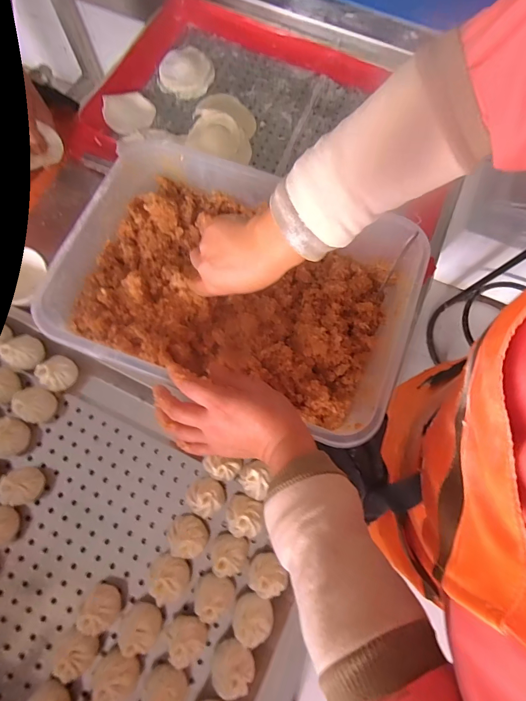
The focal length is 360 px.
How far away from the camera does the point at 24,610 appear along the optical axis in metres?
0.359

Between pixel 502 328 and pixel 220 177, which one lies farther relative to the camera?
pixel 220 177

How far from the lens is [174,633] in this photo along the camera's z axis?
0.333 m

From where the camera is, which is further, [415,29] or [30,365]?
[415,29]

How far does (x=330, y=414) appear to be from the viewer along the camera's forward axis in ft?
1.372

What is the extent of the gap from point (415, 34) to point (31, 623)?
0.965 m

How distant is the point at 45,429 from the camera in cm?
40.8

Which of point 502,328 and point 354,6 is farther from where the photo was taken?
point 354,6

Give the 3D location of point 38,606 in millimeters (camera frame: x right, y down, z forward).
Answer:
(-228, 259, 361)

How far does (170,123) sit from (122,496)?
57.4 centimetres

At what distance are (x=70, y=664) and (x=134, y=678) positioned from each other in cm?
5.9

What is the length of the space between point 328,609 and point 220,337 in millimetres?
292

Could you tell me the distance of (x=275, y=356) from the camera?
42.7 centimetres

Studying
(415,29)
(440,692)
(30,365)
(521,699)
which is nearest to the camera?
(521,699)

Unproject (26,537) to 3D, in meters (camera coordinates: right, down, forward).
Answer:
(-0.249, 0.197, 0.376)

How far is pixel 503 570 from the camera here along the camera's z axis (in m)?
0.155

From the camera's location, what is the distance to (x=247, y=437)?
1.047ft

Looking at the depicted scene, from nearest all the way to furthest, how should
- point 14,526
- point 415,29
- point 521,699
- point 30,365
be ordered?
point 521,699 < point 14,526 < point 30,365 < point 415,29

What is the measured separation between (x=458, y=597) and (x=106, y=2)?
1084 millimetres

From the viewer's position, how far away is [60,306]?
1.327 ft

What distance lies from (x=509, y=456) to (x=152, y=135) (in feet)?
2.101

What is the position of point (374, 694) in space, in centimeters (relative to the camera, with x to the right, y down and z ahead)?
(5.6, 17.4, 18.1)

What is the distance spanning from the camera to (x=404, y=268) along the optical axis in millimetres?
427
